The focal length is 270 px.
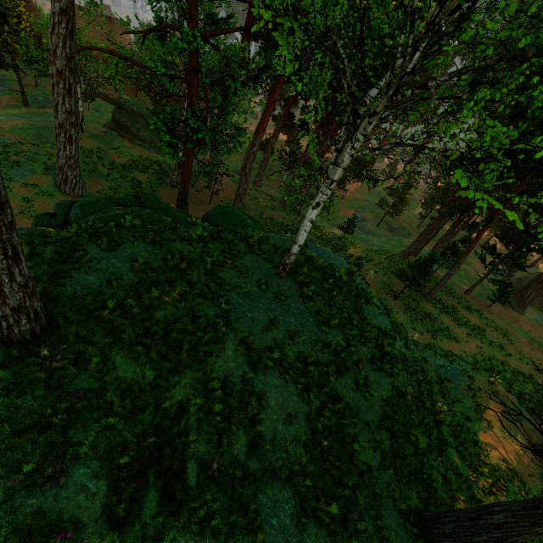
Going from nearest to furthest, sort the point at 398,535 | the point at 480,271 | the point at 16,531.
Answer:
the point at 16,531
the point at 398,535
the point at 480,271

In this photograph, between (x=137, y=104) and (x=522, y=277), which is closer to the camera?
(x=137, y=104)

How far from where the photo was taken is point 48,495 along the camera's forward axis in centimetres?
474

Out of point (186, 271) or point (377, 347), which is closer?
point (186, 271)

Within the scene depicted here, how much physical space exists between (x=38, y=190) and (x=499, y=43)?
217 ft

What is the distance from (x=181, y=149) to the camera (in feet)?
37.3

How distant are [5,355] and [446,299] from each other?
3586 centimetres

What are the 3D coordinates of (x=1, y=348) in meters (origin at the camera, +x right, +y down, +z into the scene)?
(-5.87, 1.67, 5.90)

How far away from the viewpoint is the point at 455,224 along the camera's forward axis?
26656mm

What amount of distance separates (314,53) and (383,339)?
34.9ft

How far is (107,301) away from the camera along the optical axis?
7.08 meters

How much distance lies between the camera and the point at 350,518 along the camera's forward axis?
7.77m

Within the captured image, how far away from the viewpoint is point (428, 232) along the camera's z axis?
1225 inches

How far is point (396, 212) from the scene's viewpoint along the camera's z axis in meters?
42.2

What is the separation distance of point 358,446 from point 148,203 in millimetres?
14335

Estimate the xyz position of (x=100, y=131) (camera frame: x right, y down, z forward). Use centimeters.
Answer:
(-2088, -1715, 3316)

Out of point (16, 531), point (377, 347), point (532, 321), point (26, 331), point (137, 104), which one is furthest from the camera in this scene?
point (137, 104)

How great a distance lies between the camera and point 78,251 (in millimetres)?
8453

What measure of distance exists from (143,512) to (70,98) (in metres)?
23.4

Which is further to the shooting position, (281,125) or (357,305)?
(281,125)

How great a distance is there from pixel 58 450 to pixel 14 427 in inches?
36.0

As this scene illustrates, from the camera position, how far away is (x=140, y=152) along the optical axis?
33.8 meters

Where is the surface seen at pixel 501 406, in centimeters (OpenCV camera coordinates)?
(1450, 855, 1716)
